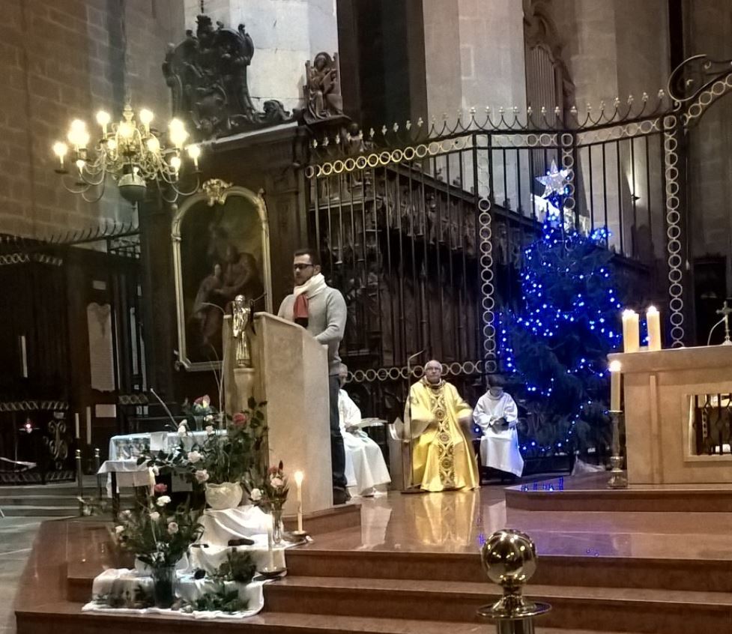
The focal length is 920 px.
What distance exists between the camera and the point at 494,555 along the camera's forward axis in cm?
194

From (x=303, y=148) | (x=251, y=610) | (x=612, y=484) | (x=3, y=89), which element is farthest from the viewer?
(x=3, y=89)

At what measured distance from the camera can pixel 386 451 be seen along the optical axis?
1065cm

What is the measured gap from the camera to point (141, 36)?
17047 millimetres

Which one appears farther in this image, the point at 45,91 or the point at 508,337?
the point at 45,91

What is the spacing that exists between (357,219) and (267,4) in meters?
3.18

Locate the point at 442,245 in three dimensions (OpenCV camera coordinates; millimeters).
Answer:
(948, -887, 11469)

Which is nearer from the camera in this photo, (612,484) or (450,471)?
(612,484)

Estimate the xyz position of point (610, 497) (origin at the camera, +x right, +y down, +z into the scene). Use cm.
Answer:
(168, 124, 636)

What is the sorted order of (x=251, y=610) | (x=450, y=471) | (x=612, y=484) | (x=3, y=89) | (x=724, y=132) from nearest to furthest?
(x=251, y=610), (x=612, y=484), (x=450, y=471), (x=3, y=89), (x=724, y=132)

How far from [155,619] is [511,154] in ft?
34.6

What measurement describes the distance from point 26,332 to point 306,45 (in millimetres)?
5935

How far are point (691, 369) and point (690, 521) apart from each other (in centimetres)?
116

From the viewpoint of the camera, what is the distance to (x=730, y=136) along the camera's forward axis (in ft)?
63.9

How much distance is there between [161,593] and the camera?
5500 mm

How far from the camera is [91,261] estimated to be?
547 inches

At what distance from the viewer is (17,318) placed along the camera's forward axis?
532 inches

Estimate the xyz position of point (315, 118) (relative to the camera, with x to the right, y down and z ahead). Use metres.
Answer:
(-0.59, -2.31, 10.73)

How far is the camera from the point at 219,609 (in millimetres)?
5281

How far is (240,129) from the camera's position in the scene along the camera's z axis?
1108cm

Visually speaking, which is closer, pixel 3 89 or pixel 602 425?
pixel 602 425

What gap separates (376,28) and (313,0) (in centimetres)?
562

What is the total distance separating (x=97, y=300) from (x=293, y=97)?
16.0 ft
